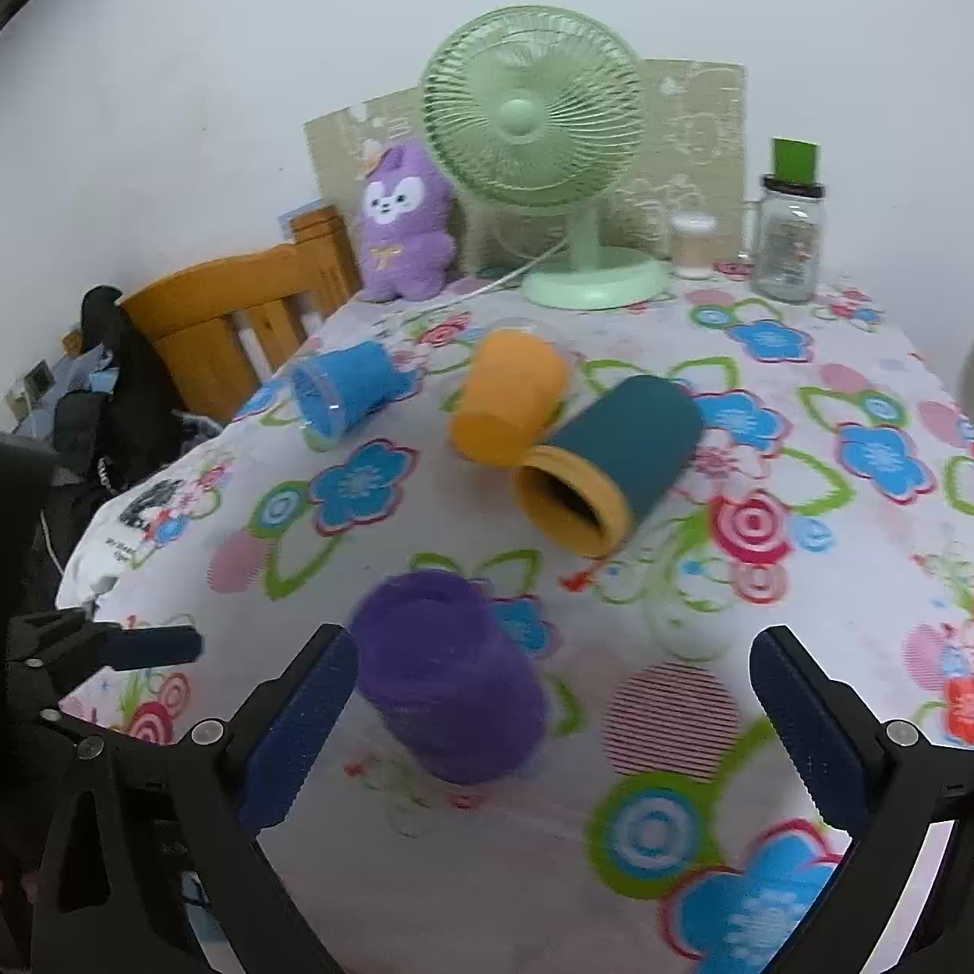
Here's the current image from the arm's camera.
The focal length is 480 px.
Input: would the orange cup at [515, 384] be more than 0.03 meters across
Output: yes
Input: nearer the camera? the small white container at [693, 229] or the blue cup at [338, 387]
Output: the blue cup
Input: Of the two, the purple cup at [455, 690] and the orange cup at [515, 384], which one is farther back?
Output: the orange cup
